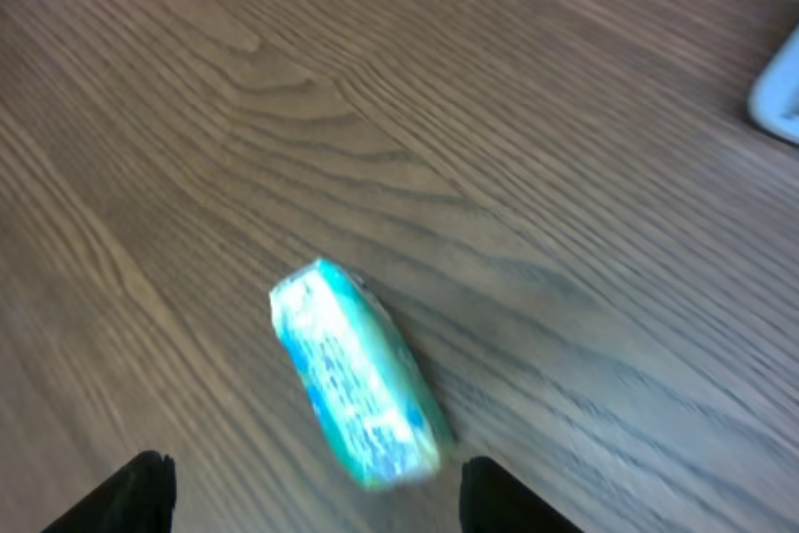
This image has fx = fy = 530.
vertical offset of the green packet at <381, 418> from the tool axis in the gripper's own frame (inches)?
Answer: The gripper should go 1.0 in down.
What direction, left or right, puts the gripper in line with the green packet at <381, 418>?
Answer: Right, as far as I can tell.
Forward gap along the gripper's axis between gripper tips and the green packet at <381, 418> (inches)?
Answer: Around 2.0 in forward.
